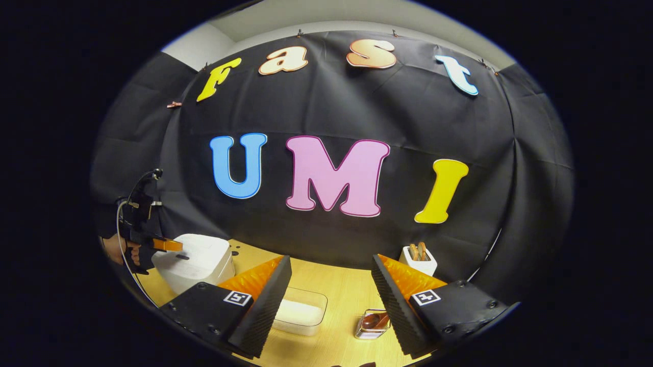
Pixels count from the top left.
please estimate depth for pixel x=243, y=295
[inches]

Its depth is about 2.6 in.

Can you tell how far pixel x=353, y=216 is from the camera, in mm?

I'd estimate 600 mm.

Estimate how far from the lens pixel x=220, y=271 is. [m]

Roughly 0.355 m.

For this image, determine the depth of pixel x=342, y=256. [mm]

The camera is 678 mm from pixel x=342, y=256.

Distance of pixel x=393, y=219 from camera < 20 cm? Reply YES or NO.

NO

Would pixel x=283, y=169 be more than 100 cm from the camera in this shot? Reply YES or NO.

NO

